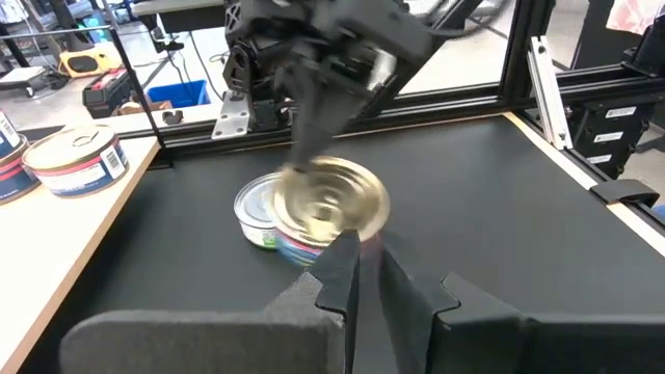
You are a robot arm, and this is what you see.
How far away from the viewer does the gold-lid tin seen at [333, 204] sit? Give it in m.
0.263
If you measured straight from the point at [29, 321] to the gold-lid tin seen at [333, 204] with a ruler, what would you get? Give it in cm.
23.1
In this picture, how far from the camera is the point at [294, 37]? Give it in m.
0.259
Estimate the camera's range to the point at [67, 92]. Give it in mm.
3099
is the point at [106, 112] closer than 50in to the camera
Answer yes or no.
No.
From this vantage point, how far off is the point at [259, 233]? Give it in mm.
313
